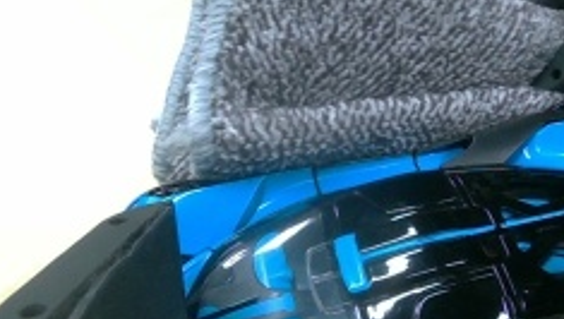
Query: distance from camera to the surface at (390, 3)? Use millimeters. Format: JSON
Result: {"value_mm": 121}
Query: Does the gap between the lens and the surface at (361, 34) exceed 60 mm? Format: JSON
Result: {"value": true}
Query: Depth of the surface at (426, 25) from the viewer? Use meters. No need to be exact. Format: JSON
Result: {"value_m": 0.12}
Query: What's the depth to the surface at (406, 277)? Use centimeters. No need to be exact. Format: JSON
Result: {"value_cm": 9}
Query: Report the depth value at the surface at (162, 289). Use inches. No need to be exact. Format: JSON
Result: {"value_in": 3}
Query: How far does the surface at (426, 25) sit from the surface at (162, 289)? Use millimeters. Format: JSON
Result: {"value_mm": 85}
